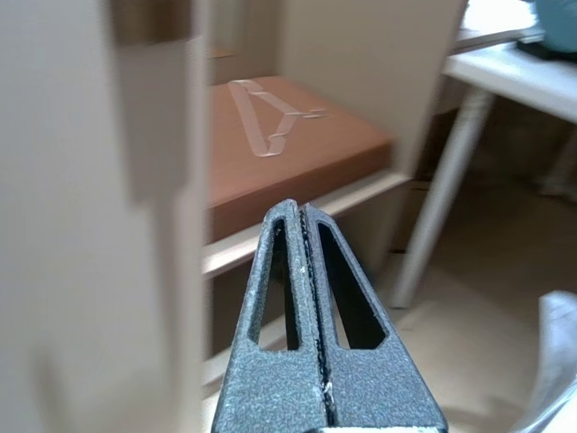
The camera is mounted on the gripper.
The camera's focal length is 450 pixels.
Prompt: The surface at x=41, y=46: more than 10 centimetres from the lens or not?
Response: Yes.

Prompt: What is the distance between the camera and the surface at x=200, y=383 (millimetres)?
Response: It's 750 millimetres away.

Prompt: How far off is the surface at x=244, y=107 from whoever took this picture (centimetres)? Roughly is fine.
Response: 108 centimetres.

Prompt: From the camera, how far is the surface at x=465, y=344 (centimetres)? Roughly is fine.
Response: It's about 125 centimetres away.

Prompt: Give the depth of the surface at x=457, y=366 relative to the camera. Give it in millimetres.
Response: Roughly 1188 millimetres.

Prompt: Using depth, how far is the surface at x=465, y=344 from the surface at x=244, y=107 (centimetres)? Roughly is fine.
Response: 87 centimetres or so.

